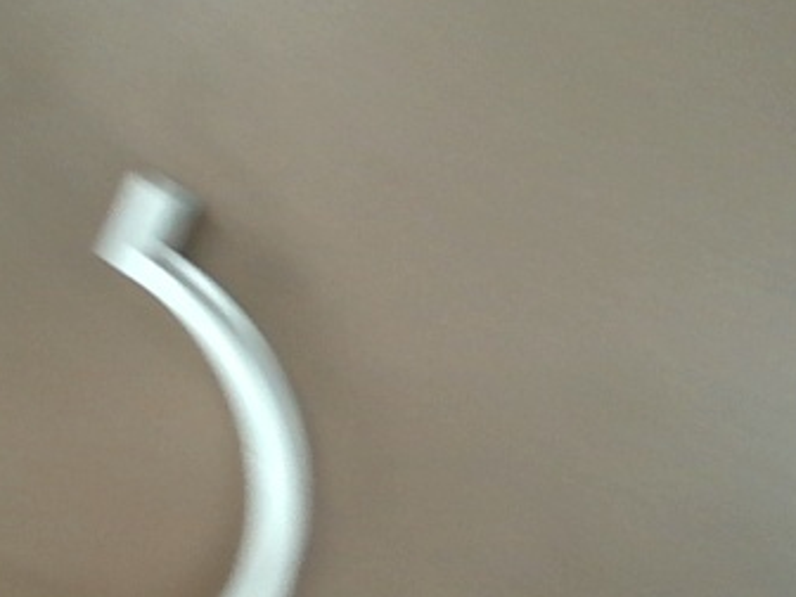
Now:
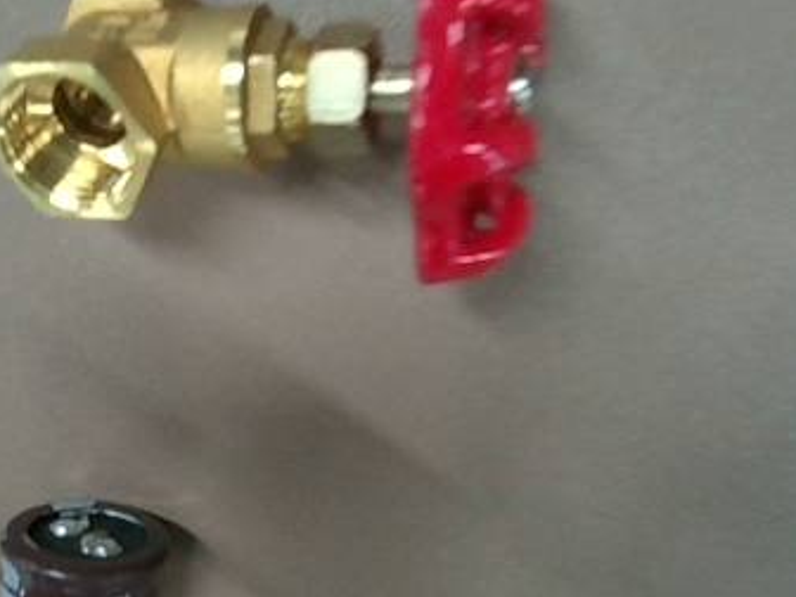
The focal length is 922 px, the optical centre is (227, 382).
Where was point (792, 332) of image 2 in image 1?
[16, 91]
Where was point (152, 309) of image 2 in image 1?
out of view
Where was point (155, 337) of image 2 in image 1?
out of view
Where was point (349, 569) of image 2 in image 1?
out of view
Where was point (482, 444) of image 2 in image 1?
out of view
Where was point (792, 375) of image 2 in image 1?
[18, 114]
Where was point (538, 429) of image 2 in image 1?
out of view
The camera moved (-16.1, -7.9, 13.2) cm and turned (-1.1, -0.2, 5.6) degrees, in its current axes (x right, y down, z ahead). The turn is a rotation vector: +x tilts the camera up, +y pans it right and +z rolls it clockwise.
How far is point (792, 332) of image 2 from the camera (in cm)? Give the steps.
Match in image 1: (16, 91)
Lens distortion: small
Without the rotation = (16, 91) rotated by (1.1, 0.2, -5.6) degrees = (-10, 94)
Parallax in x = -10 - 792 = -802 px
Pixels from centre = -10 - 227 = -237 px
Depth = (focal length * move right - pixels from centre * move ahead) / parallax = (922 * (-16.1) - (-237) * 13.2) / (-802) = (-14844.2 - (-3128.4)) / (-802) = -11715.8 / (-802) = 14.6 cm
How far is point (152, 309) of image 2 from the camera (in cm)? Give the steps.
Match in image 1: out of view, so can't triangulate
Estimated depth: about 16.5 cm
